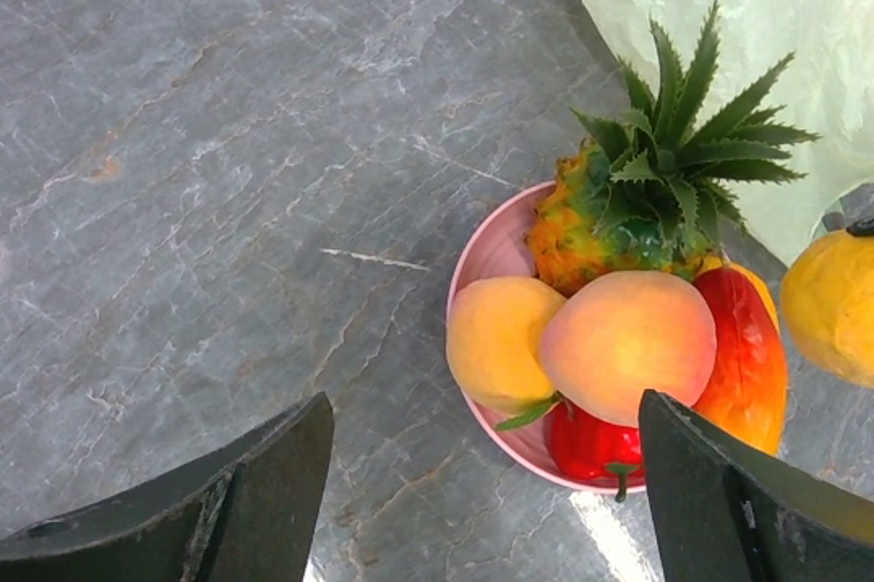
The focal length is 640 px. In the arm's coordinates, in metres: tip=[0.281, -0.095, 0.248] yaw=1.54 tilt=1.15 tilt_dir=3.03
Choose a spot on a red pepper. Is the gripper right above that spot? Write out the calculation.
Red pepper: pixel (591, 448)
Spot straight below the gripper: (421, 465)
Gap right in the picture ≈ 0.086 m
Gap up in the picture ≈ 0.006 m
Picture right, in the arm's axes = (cos(yaw), sin(yaw)) = (cos(1.54), sin(1.54)) = (0.031, 1.000)
Picture up, in the arm's axes = (-sin(yaw), cos(yaw)) = (-1.000, 0.031)
Move = gap right × picture right + gap up × picture up = 0.086 × (0.031, 1.000) + 0.006 × (-1.000, 0.031) = (-0.003, 0.086) m
New position = tip + move = (0.281, -0.095) + (-0.003, 0.086) = (0.278, -0.009) m
Distance to move = √((-0.003)² + 0.086²) = 0.086 m
Lined up (within 0.02 m)? 0.086 ≥ 0.02, so no
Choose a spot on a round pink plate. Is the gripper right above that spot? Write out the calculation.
Round pink plate: pixel (493, 253)
Spot straight below the gripper: (421, 465)
Gap right in the picture ≈ 0.040 m
Gap up in the picture ≈ 0.128 m
Picture right, in the arm's axes = (cos(yaw), sin(yaw)) = (cos(1.54), sin(1.54)) = (0.031, 1.000)
Picture up, in the arm's axes = (-sin(yaw), cos(yaw)) = (-1.000, 0.031)
Move = gap right × picture right + gap up × picture up = 0.040 × (0.031, 1.000) + 0.128 × (-1.000, 0.031) = (-0.127, 0.044) m
New position = tip + move = (0.281, -0.095) + (-0.127, 0.044) = (0.154, -0.051) m
Distance to move = √((-0.127)² + 0.044²) = 0.134 m
Lined up (within 0.02 m)? 0.134 ≥ 0.02, so no
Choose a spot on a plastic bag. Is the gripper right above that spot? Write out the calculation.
Plastic bag: pixel (829, 2)
Spot straight below the gripper: (421, 465)
Gap right in the picture ≈ 0.244 m
Gap up in the picture ≈ 0.282 m
Picture right, in the arm's axes = (cos(yaw), sin(yaw)) = (cos(1.54), sin(1.54)) = (0.031, 1.000)
Picture up, in the arm's axes = (-sin(yaw), cos(yaw)) = (-1.000, 0.031)
Move = gap right × picture right + gap up × picture up = 0.244 × (0.031, 1.000) + 0.282 × (-1.000, 0.031) = (-0.274, 0.253) m
New position = tip + move = (0.281, -0.095) + (-0.274, 0.253) = (0.007, 0.158) m
Distance to move = √((-0.274)² + 0.253²) = 0.373 m
Lined up (within 0.02 m)? 0.373 ≥ 0.02, so no
